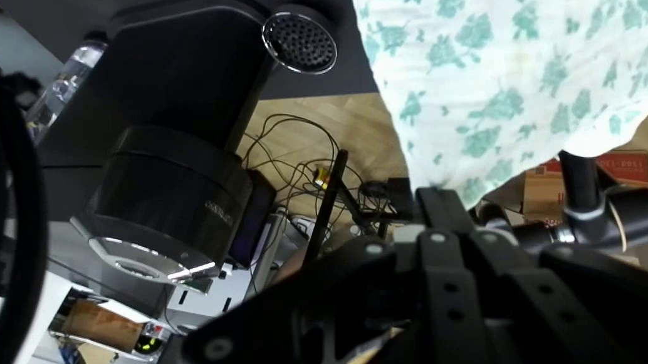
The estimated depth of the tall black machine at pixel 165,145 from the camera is 42 centimeters.
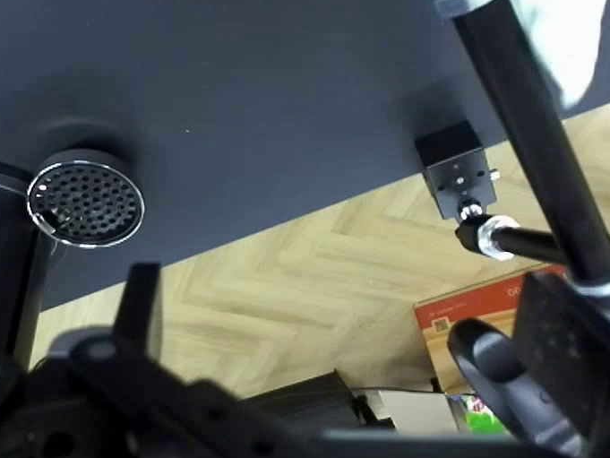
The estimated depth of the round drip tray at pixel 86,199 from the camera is 49 centimeters.
